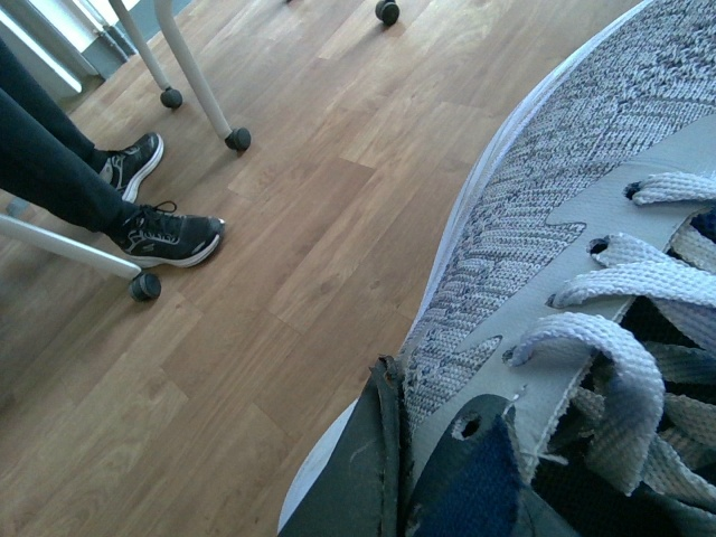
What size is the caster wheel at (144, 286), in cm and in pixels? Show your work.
True span ≈ 5.6 cm
Edges: (144, 273), (144, 301)
Span in pixels = 301 − 273 = 28 px
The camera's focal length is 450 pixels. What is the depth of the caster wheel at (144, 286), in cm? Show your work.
Distance from the camera = focal length × true span ÷ span in pixels = 450 × 5.6 ÷ 28 = 90.0 cm
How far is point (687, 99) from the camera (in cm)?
9.8
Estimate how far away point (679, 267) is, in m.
0.07
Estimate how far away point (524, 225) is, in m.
0.10
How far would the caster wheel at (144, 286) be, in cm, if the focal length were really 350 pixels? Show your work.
Distance from the camera = focal length × true span ÷ span in pixels = 350 × 5.6 ÷ 28 = 70.0 cm
